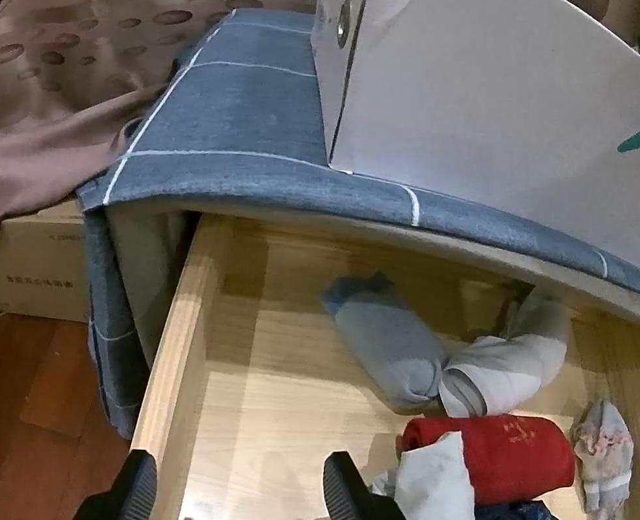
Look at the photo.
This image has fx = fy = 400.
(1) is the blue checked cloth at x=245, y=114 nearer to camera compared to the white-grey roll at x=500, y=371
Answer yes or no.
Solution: Yes
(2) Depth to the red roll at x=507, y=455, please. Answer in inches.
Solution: 7.8 in
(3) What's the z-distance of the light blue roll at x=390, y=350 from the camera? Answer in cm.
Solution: 24.7 cm
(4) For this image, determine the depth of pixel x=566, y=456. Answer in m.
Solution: 0.203 m
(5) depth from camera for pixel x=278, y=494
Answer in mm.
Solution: 203 mm
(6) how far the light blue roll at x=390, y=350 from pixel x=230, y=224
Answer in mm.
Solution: 135 mm
